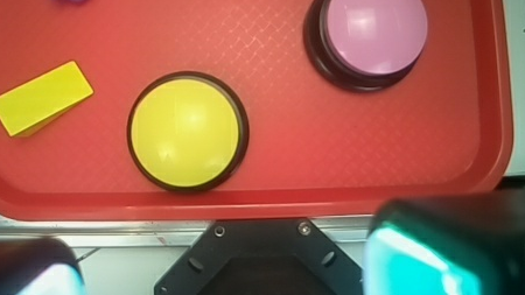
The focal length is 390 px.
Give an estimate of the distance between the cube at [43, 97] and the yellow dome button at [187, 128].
110 millimeters

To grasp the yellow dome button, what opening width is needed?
80 millimeters

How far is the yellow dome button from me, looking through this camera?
251 millimeters

